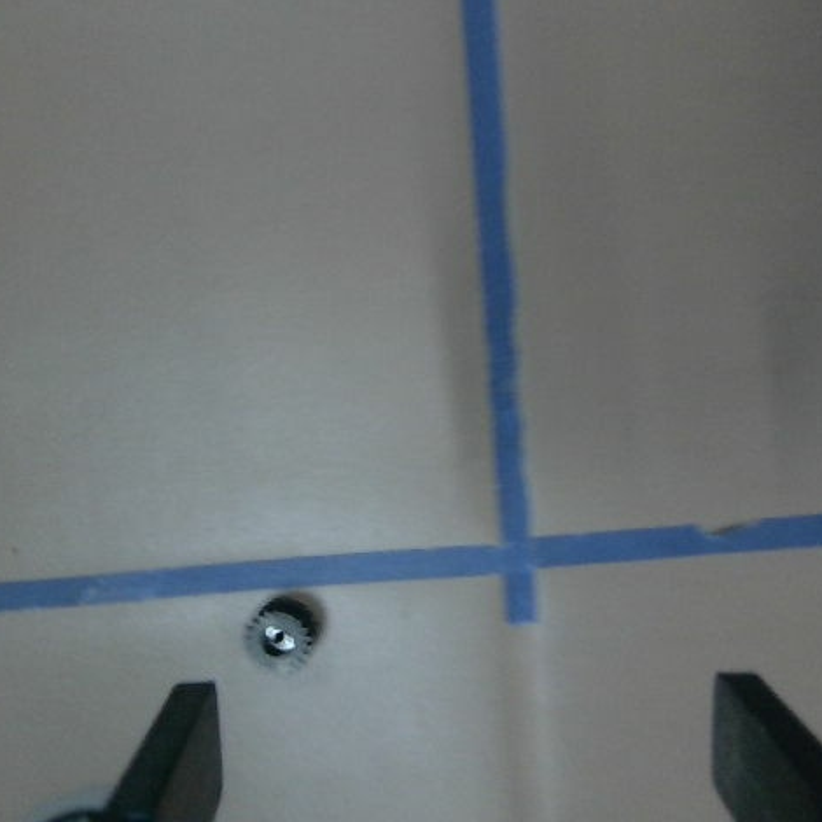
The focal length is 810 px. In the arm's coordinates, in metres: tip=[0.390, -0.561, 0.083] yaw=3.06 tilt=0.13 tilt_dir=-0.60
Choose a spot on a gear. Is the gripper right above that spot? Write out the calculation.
Gear: at (282, 633)
Going straight down, the gripper lands at: (473, 574)
Error right in the picture ≈ -0.061 m
Error up in the picture ≈ -0.019 m
Picture right, in the arm's axes = (cos(yaw), sin(yaw)) = (cos(3.06), sin(3.06)) = (-0.997, 0.082)
Picture up, in the arm's axes = (-sin(yaw), cos(yaw)) = (-0.082, -0.997)
Move = error right · picture right + error up · picture up = -0.061 · (-0.997, 0.082) + (-0.019) · (-0.082, -0.997) = (0.062, 0.014) m
Goal = tip + move = (0.390, -0.561) + (0.062, 0.014) = (0.452, -0.547) m
Length of the move = √(0.062² + 0.014²) = 0.064 m
Lined up (within 0.02 m)? 0.064 ≥ 0.02, so no
